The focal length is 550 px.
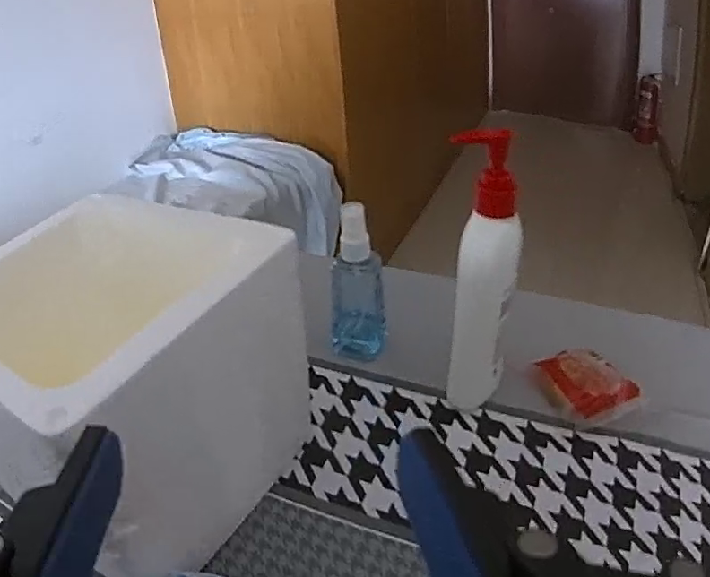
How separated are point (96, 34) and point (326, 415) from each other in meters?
1.328

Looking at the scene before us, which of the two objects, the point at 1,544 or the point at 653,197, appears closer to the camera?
the point at 1,544

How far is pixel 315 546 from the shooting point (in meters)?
0.306

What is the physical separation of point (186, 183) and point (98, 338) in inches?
43.30

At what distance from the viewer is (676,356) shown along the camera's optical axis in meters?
0.431

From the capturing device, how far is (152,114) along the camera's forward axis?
5.014ft

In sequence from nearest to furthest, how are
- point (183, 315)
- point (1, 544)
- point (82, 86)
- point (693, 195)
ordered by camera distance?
point (1, 544) < point (183, 315) < point (82, 86) < point (693, 195)

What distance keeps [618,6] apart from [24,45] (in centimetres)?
337.4

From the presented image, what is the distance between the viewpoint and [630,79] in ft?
10.329

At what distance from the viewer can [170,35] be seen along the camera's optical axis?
57.57 inches

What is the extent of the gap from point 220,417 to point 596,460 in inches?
10.24

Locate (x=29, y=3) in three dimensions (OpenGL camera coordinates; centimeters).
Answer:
(-75.3, 70.5, -102.3)

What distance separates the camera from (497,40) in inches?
133.01

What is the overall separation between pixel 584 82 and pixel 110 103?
3078 millimetres

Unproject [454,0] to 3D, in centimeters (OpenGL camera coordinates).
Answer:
(54.0, 139.6, -241.0)

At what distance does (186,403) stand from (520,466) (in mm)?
233

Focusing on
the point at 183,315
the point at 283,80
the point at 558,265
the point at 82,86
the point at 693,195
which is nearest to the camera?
the point at 183,315

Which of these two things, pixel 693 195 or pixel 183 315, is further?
pixel 693 195

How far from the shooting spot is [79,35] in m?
1.194

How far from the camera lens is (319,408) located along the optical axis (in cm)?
40.5

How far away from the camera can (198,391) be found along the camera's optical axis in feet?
0.801

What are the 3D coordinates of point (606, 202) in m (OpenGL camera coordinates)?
(1.216, 0.401, -2.416)

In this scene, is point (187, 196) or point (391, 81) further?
point (391, 81)
